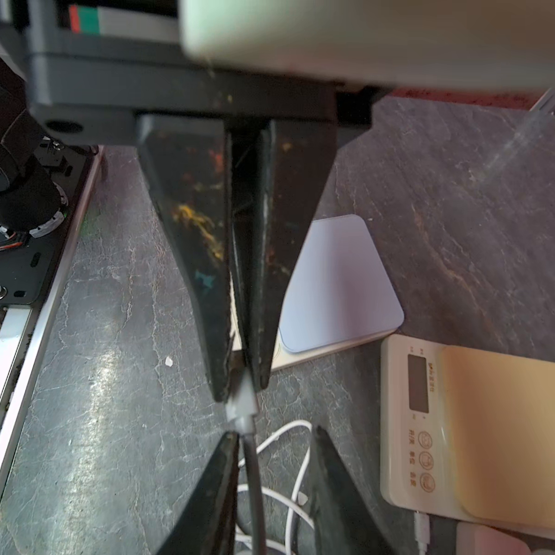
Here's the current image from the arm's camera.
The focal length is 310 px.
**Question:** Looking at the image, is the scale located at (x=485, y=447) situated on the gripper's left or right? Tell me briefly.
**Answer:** My answer: right.

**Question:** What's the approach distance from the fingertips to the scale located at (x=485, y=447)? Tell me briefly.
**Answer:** Roughly 11.1cm ahead of the tips.

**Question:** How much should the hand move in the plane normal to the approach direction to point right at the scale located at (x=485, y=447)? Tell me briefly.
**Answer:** Go 18.0cm to the right and 15.1cm down.

